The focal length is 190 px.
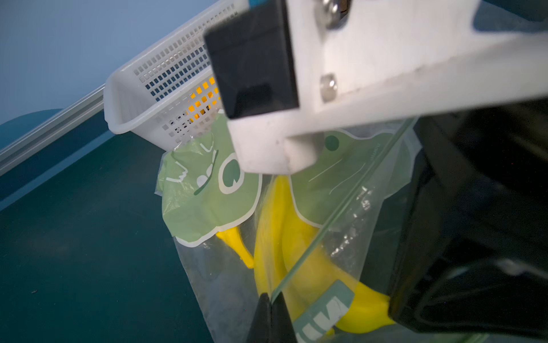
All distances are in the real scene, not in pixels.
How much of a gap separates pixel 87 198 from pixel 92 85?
257 mm

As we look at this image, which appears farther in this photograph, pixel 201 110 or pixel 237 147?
pixel 201 110

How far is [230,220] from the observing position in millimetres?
171

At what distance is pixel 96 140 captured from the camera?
44.6cm

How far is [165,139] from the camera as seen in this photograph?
0.275 meters

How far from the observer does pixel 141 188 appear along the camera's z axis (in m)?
0.312

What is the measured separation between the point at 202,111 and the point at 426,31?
0.286m

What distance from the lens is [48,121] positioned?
419 mm

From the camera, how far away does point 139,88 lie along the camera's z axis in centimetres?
39.0

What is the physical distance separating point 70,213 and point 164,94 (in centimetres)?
27.4

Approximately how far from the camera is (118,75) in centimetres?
36.0

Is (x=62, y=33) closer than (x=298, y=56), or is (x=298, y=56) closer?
(x=298, y=56)

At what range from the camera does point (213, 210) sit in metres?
0.188

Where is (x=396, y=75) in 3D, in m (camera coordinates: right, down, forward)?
(0.029, -0.022, 0.044)

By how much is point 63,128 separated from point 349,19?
0.624 meters

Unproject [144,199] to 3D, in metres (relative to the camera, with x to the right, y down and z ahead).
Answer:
(-0.197, 0.031, 0.296)
